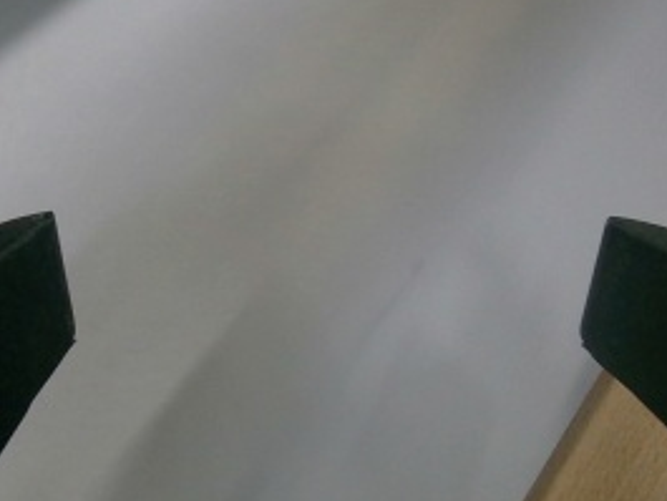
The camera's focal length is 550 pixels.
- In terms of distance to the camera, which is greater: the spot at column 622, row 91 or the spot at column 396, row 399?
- the spot at column 622, row 91
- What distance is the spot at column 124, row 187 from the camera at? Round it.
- 6 inches
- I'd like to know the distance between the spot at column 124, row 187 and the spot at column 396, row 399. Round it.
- 4 inches
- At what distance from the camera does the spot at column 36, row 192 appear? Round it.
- 6 inches
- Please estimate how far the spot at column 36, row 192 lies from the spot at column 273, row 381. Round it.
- 4 inches
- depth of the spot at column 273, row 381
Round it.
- 5 inches
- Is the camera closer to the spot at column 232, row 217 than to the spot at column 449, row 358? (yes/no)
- no
